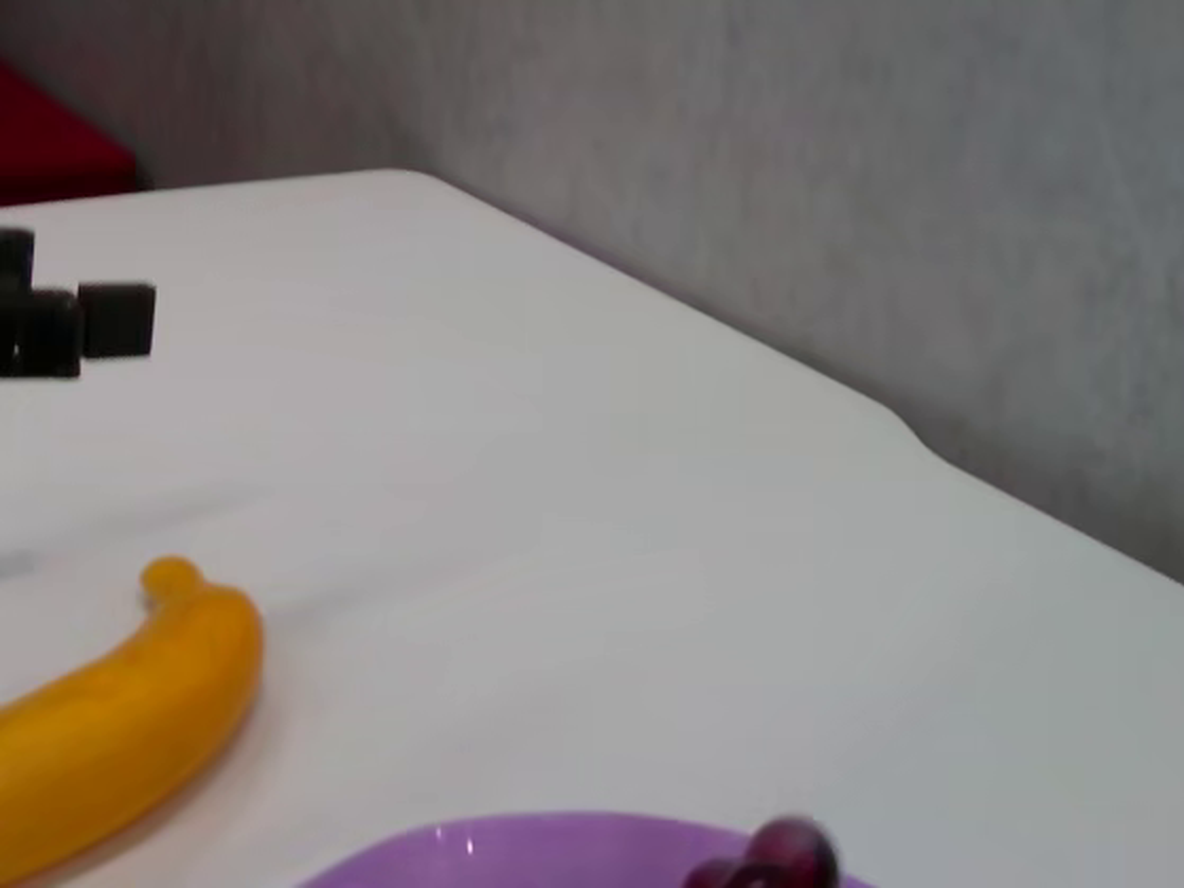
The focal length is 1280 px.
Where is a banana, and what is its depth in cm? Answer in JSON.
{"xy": [111, 738], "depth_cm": 32.6}
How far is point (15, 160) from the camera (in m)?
1.06
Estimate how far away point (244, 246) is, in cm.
71.6
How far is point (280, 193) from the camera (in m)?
0.80
